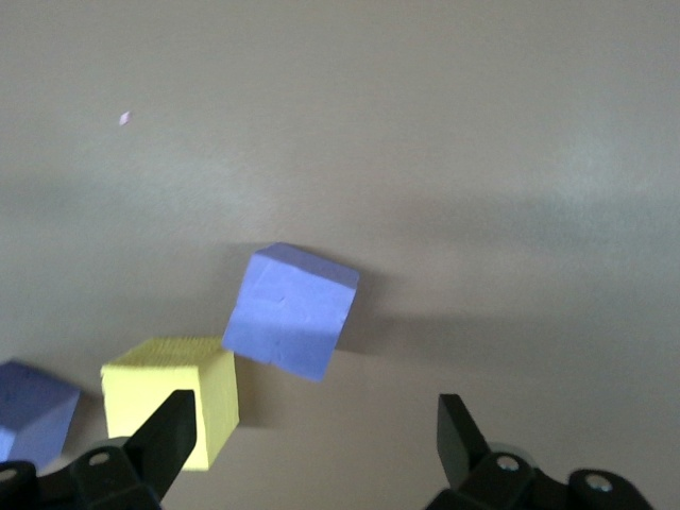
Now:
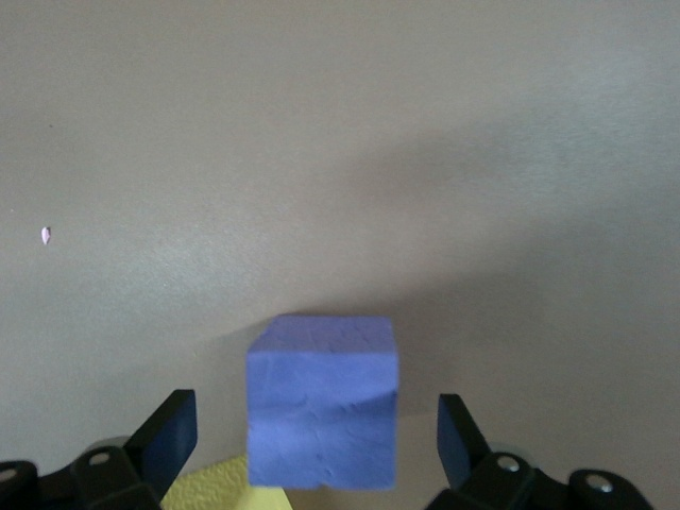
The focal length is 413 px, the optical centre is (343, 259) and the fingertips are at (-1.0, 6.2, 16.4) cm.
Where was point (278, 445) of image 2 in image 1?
[252, 325]
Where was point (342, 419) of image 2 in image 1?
[302, 322]
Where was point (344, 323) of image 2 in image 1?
[326, 263]
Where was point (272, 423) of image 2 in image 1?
[253, 308]
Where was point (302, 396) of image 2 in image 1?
[280, 297]
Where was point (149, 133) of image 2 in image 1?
[231, 69]
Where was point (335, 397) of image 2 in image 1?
[303, 305]
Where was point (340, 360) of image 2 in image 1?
[316, 281]
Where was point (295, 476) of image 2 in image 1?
[256, 350]
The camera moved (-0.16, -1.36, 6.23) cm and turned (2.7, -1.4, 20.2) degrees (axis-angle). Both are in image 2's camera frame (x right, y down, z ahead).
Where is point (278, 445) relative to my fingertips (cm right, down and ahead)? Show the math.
In image 1: (252, 325)
Lens distortion: small
With the camera's turn undone = (252, 325) rotated by (-2.7, 1.4, -20.2) degrees = (293, 370)
Parallax in y = 370 − 445 = -75 px
Pixels from centre = 370 − 259 = 111 px
Depth = (focal length × move down − pixels from centre × move ahead) ÷ parallax = (413 × (-1.36) − 111 × 6.23) ÷ (-75) = (-561.68 − 691.53) ÷ (-75) = -1253.21 ÷ (-75) = 16.7 cm
Right of the camera = (x − centre x) × depth ÷ focal length = (278 − 343) × 16.7 ÷ 413 = -2.6 cm
Down from the camera = (y − centre y) × depth ÷ focal length = (445 − 259) × 16.7 ÷ 413 = 7.5 cm
Offset = (right, down, depth) − fingertips = (-2.6, 7.5, 16.7) − (-1.0, 6.2, 16.4) = (-1.6, 1.3, 0.3) cm
If I closed now, would that point be between the fingertips? maybe
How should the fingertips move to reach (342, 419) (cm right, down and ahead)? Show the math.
In image 1: (302, 322)
Lens distortion: small
With the camera's turn undone = (302, 322) rotated by (-2.7, 1.4, -20.2) degrees = (339, 350)
Parallax in y = 350 − 419 = -69 px
Pixels from centre = 350 − 259 = 91 px
Depth = (focal length × move down − pixels from centre × move ahead) ÷ parallax = (413 × (-1.36) − 91 × 6.23) ÷ (-69) = (-561.68 − 566.93) ÷ (-69) = -1128.61 ÷ (-69) = 16.4 cm
Right of the camera = (x − centre x) × depth ÷ focal length = (342 − 343) × 16.4 ÷ 413 = 0.0 cm
Down from the camera = (y − centre y) × depth ÷ focal length = (419 − 259) × 16.4 ÷ 413 = 6.4 cm
Offset = (right, down, depth) − fingertips = (0.0, 6.4, 16.4) − (-1.0, 6.2, 16.4) = (1.0, 0.2, 0.0) cm
If I closed now, would that point be between the fingertips? yes
